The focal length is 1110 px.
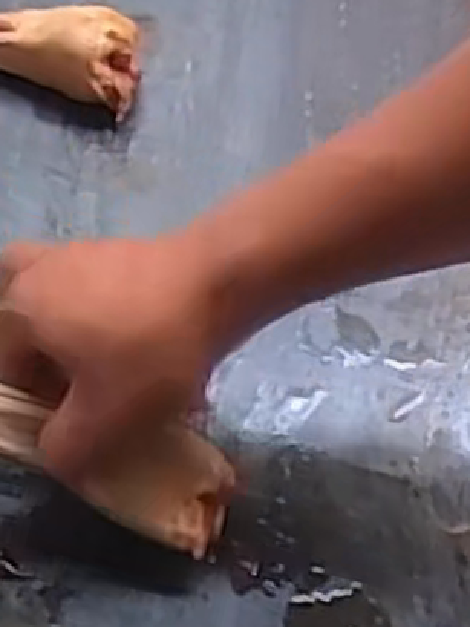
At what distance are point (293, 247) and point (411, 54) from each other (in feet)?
0.99

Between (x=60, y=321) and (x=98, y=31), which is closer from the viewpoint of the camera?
(x=60, y=321)

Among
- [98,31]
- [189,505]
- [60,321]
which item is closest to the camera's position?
[60,321]

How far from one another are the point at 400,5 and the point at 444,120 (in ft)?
1.06

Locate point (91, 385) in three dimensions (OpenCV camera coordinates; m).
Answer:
(-0.053, 0.026, 0.402)

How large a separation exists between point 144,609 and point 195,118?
0.26 meters

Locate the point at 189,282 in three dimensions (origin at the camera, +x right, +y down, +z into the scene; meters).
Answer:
(-0.016, -0.010, 0.376)

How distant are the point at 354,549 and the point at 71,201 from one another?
0.745 ft

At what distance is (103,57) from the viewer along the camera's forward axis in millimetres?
562

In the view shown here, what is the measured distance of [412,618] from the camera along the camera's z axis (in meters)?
0.46

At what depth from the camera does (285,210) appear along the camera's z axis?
1.194 feet

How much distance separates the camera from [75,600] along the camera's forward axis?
0.46 metres

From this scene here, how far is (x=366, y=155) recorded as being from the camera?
353mm

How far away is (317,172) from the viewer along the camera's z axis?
1.183 ft

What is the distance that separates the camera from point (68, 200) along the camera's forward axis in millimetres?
567

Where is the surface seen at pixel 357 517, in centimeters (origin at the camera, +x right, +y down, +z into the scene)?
(5.3, 8.8, 48.6)

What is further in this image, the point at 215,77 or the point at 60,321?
the point at 215,77

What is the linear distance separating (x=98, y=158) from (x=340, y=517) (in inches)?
8.95

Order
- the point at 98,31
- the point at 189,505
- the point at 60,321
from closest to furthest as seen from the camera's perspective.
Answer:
the point at 60,321 < the point at 189,505 < the point at 98,31

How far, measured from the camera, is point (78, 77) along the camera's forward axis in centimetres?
57.0

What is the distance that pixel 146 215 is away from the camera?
0.56m

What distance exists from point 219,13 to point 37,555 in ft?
1.08
